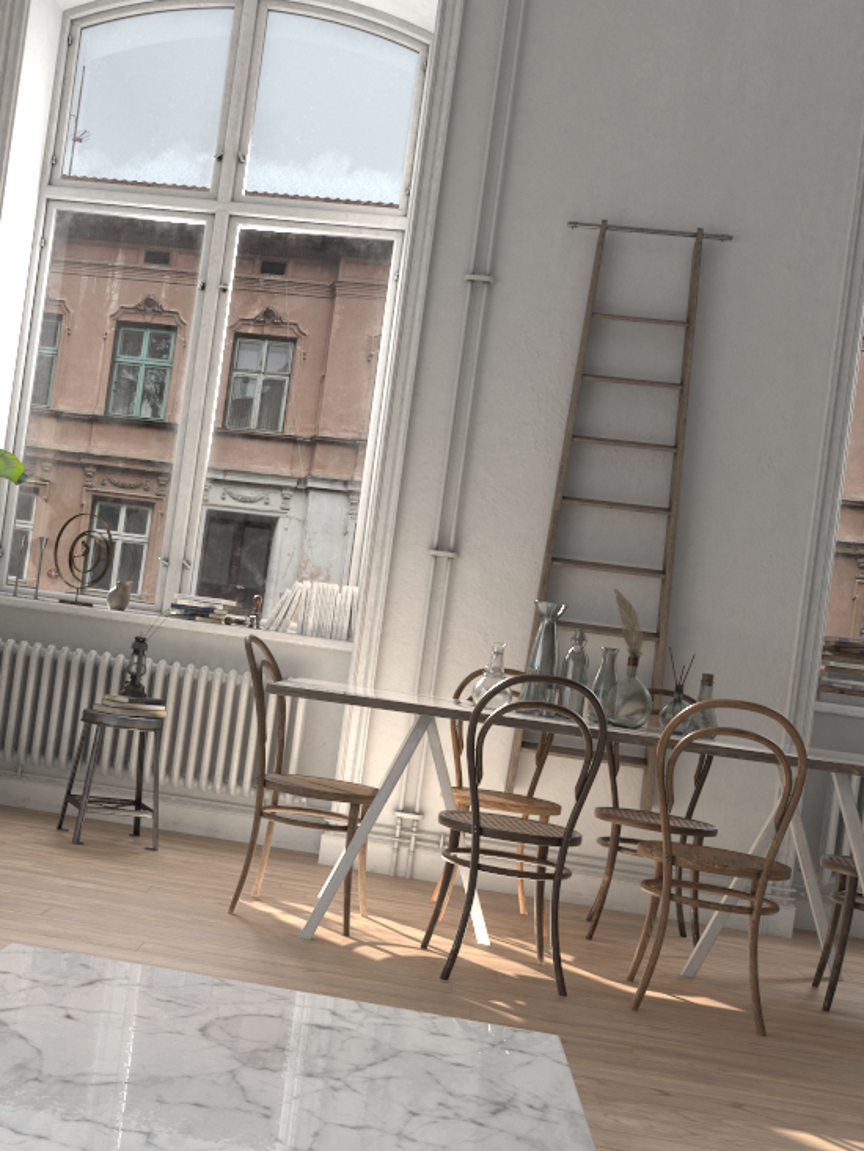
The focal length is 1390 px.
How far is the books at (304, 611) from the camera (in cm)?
627.9
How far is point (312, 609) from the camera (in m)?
6.23
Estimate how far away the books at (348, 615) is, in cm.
623.0
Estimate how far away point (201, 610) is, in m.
6.30
